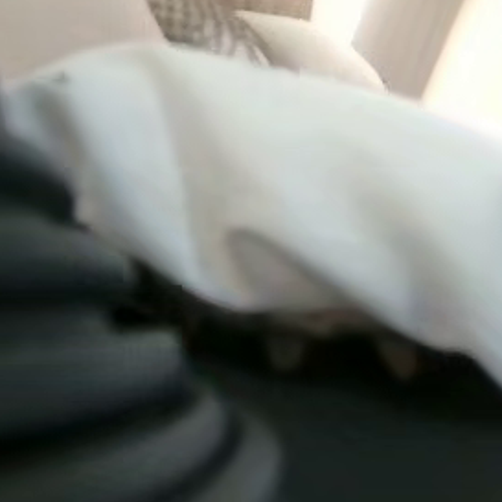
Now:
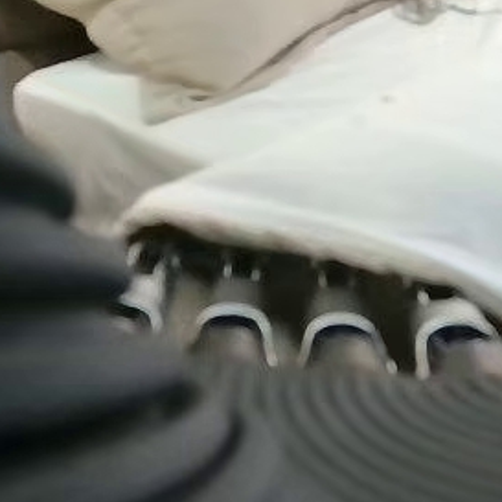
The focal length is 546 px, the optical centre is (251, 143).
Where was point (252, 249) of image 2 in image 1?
out of view
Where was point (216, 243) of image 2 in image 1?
out of view
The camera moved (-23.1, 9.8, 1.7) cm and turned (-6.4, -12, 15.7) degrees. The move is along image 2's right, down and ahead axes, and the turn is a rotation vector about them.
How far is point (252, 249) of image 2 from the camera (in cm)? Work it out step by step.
Match in image 1: out of view, so can't triangulate
Estimated depth ≈ 12.6 cm
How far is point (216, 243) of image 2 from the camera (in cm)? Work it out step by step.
Match in image 1: out of view, so can't triangulate
Estimated depth ≈ 12.9 cm
